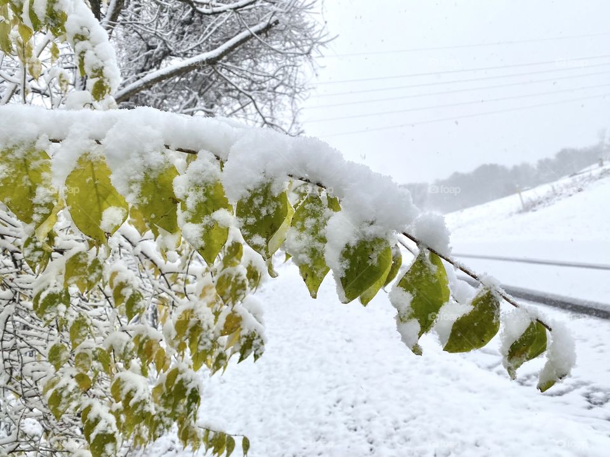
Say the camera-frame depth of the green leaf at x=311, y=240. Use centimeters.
23.4
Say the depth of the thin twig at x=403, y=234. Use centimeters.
23.5
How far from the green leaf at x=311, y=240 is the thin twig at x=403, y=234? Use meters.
0.051
